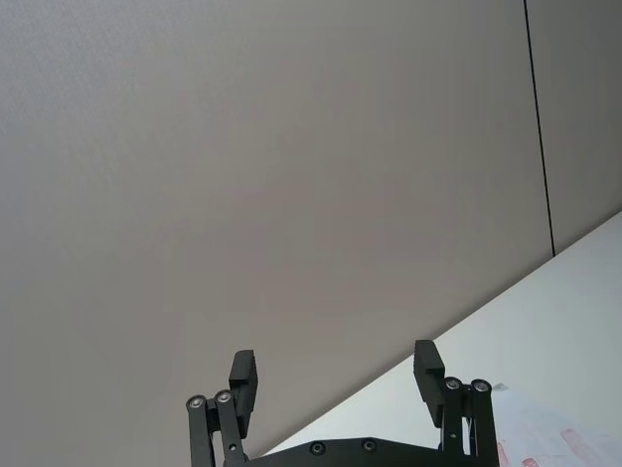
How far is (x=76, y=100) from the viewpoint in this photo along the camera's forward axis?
0.902 feet

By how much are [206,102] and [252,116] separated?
0.040 metres

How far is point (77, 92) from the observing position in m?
0.275

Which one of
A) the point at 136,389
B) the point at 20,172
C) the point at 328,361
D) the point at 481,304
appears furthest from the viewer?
the point at 481,304

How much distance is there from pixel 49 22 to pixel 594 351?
53.6 centimetres

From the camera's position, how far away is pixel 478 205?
48.8 cm

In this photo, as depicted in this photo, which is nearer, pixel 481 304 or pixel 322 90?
pixel 322 90

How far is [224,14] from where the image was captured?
0.309m

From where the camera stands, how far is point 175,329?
0.342 m

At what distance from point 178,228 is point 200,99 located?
106 mm

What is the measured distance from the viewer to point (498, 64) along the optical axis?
462 millimetres

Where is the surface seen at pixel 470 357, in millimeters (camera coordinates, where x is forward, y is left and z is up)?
(424, -174, -135)

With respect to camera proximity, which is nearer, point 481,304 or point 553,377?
point 553,377

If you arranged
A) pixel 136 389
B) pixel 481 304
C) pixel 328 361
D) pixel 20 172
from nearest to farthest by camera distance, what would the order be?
pixel 20 172, pixel 136 389, pixel 328 361, pixel 481 304

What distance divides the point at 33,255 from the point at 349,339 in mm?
304

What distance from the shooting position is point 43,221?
0.281 metres

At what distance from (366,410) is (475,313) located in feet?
0.639

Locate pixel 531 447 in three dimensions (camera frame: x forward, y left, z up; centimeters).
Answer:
(30.5, -17.4, -16.9)

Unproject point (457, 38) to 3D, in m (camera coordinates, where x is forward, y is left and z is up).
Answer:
(0.425, -0.161, 0.214)

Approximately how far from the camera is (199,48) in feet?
1.003

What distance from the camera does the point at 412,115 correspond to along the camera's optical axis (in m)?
0.416

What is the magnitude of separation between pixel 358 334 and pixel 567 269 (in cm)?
31.0

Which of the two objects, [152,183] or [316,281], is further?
[316,281]
